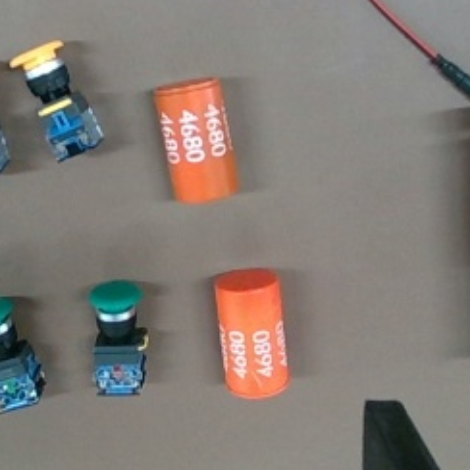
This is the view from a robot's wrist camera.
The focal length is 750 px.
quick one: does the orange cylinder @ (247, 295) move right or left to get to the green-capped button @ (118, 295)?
left
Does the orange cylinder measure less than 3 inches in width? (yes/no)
yes
